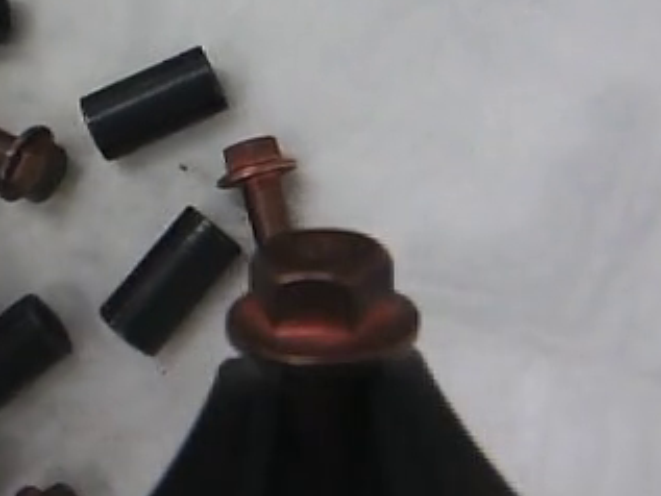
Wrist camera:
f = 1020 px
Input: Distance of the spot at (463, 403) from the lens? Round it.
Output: About 10 inches
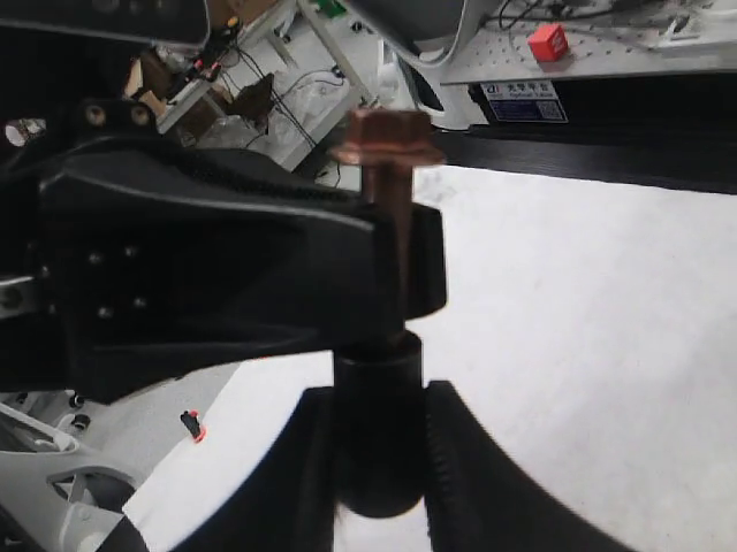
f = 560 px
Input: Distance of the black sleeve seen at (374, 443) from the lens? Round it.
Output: About 4 inches
